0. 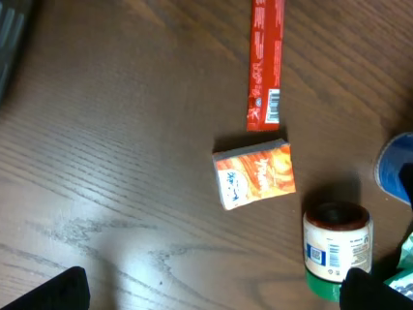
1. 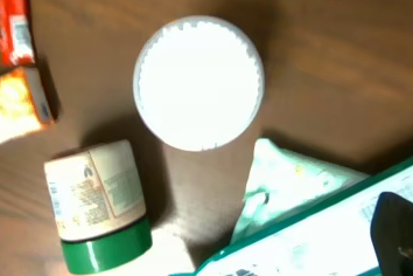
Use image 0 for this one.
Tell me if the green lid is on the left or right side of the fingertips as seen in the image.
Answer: Right.
